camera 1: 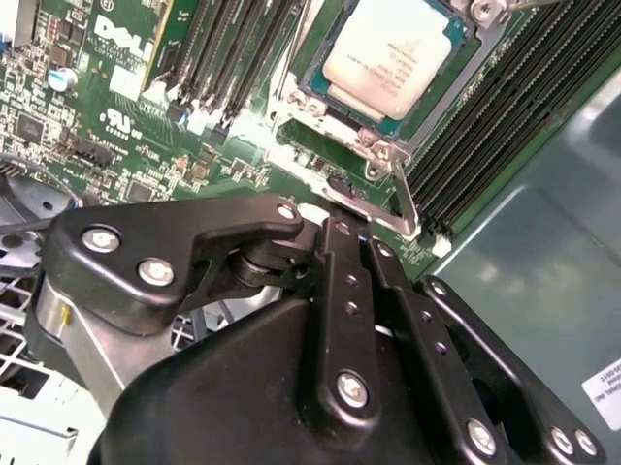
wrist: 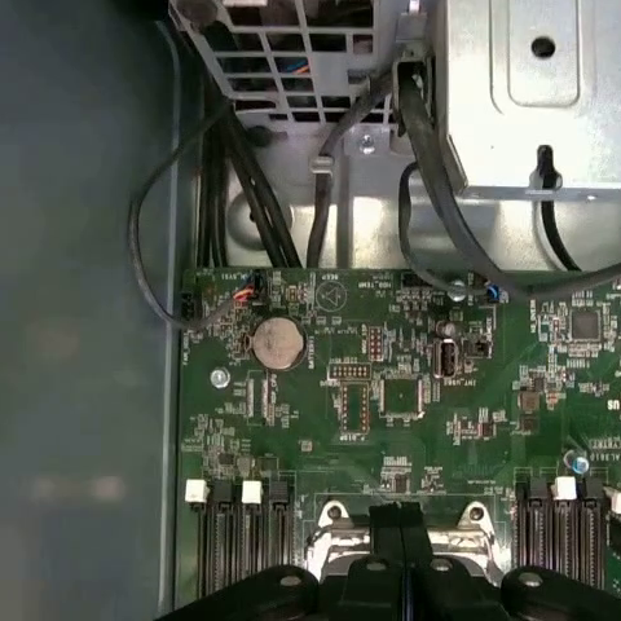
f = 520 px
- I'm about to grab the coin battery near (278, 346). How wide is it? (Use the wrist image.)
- ~2.0 cm.
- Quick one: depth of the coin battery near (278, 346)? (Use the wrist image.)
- ~19.9 cm.
